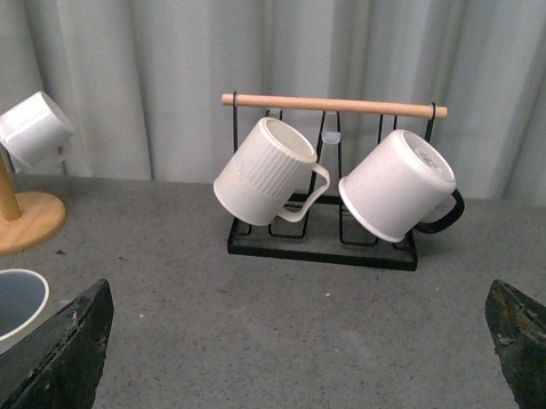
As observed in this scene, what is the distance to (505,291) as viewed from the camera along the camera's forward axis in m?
0.10

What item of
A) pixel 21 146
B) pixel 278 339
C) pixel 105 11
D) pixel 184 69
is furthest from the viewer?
pixel 184 69

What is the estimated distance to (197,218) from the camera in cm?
61.0

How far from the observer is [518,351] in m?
0.09

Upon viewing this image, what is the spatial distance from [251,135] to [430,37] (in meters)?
0.27

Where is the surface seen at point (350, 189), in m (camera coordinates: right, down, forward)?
(0.082, -0.017, 0.491)

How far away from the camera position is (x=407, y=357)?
43.3 cm

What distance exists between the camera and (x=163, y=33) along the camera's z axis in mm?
587

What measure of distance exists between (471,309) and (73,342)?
0.48 metres

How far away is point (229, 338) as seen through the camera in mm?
443

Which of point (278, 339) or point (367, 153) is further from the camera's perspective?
point (367, 153)

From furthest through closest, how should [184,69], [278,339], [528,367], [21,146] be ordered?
[184,69] > [21,146] > [278,339] > [528,367]

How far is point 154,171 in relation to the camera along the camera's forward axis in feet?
2.32

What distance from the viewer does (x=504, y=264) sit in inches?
21.64

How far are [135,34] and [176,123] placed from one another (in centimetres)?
13.4

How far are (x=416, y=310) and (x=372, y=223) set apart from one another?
0.10 meters

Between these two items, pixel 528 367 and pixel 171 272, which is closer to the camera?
pixel 528 367

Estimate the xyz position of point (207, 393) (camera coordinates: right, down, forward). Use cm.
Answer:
(-5.7, 16.3, 39.3)

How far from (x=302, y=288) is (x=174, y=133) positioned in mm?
311

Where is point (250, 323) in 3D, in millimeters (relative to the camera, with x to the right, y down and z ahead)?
(-23, 119, 459)

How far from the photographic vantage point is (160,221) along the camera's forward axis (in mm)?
605

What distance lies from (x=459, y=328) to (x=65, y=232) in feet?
1.56
